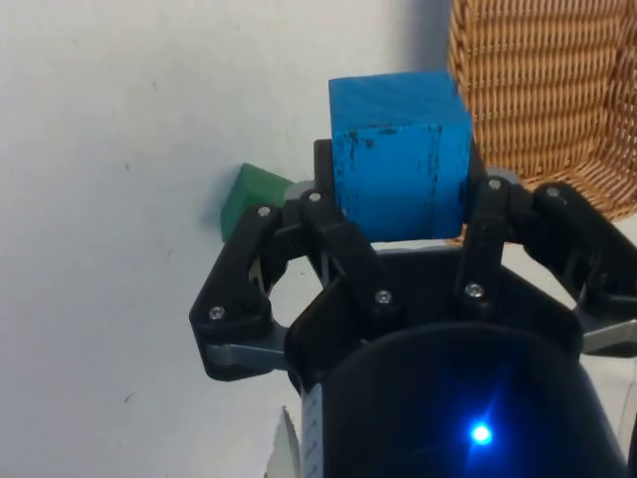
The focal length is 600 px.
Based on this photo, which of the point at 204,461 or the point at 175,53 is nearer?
the point at 175,53

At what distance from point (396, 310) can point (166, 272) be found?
1.377ft

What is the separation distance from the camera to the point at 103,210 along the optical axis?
1.587ft

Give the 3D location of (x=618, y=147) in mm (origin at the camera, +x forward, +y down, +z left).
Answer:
(502, -84, -245)

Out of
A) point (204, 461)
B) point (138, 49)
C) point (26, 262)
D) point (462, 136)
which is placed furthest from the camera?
point (204, 461)

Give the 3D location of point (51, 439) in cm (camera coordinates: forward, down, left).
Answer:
(60.6, 18.9, 26.7)

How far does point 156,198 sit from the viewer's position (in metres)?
0.486

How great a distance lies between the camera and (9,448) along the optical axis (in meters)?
0.604

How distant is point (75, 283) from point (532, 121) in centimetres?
40.0

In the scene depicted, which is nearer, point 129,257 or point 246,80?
point 246,80

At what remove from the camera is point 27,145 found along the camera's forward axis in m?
0.447

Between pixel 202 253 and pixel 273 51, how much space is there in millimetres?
180

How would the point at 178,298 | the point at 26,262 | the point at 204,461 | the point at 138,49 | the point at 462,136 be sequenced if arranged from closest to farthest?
the point at 462,136
the point at 138,49
the point at 26,262
the point at 178,298
the point at 204,461

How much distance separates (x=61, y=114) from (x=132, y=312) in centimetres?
18.5

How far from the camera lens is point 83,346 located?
551mm

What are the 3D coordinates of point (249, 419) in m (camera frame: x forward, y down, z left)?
(0.638, 0.179, 0.075)

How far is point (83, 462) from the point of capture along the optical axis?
2.070ft

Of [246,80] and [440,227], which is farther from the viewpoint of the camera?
[246,80]

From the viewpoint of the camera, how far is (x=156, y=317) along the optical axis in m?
0.548

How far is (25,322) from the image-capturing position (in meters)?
0.528

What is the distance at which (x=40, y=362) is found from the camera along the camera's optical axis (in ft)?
1.817

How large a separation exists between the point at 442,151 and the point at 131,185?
351mm

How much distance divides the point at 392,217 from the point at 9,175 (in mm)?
370
